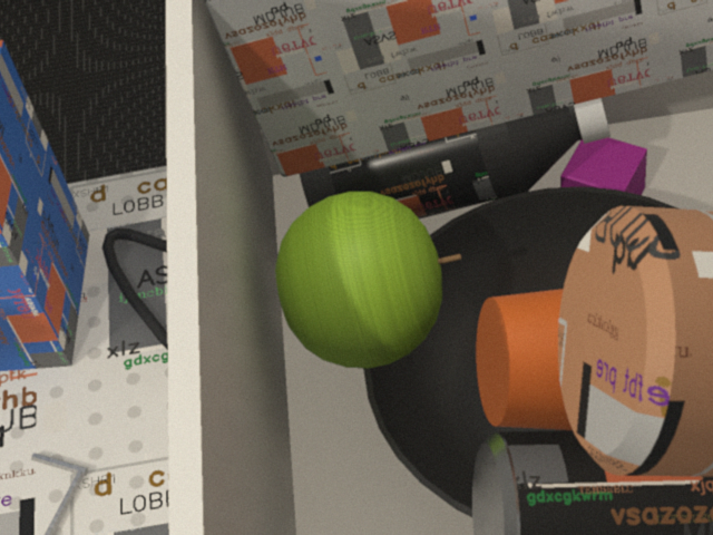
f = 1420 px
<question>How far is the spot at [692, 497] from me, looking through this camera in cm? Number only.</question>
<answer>52.8</answer>
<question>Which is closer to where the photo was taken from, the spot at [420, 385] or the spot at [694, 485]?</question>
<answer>spot at [694, 485]</answer>
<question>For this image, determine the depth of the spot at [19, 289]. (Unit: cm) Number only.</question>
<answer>69.2</answer>
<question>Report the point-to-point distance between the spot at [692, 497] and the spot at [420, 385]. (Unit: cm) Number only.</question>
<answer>18.6</answer>
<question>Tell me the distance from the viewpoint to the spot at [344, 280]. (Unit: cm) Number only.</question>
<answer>60.0</answer>
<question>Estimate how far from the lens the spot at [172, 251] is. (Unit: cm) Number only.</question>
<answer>50.0</answer>
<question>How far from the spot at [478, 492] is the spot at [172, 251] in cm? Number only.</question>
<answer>16.2</answer>
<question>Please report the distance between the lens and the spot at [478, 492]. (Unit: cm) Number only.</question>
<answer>56.7</answer>
